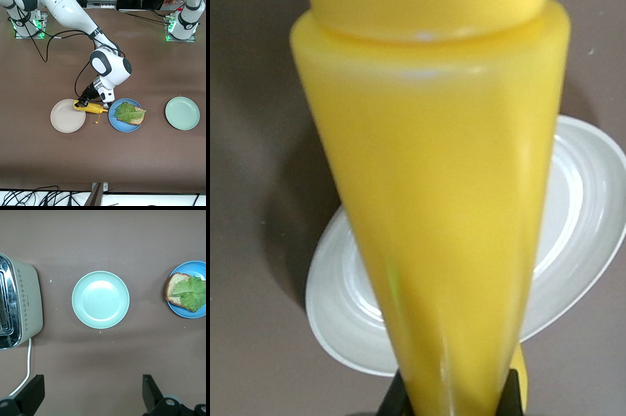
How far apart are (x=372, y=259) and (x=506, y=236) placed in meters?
0.025

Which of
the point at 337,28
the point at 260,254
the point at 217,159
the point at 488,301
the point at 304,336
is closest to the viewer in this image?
the point at 337,28

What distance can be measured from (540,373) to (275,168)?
13.84 inches

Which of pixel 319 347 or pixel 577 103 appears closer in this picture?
pixel 577 103

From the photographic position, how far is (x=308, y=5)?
0.582 feet

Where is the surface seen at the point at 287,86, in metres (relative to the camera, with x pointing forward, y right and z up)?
(0.192, -0.050, 0.047)

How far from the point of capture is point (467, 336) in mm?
93

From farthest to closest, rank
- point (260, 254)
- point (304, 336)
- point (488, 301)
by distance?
point (304, 336)
point (260, 254)
point (488, 301)

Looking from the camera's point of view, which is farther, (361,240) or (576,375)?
(576,375)

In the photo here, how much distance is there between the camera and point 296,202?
22.6 cm

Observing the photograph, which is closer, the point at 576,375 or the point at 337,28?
the point at 337,28

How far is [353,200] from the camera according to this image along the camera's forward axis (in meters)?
0.080

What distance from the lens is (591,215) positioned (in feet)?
0.940

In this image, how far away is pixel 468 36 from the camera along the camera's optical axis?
0.209 ft

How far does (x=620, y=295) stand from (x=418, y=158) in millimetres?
392

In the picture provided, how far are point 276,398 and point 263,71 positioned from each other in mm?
227

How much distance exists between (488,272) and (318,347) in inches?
9.61

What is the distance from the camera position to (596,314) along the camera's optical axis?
410 millimetres

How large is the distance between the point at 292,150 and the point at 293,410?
21.5cm

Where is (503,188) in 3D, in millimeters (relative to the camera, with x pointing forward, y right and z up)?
(74, 14, 3)

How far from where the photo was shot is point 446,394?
109 mm

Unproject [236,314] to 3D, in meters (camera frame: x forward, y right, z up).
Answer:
(0.261, -0.095, -0.057)

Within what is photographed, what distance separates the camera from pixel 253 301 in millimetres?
258
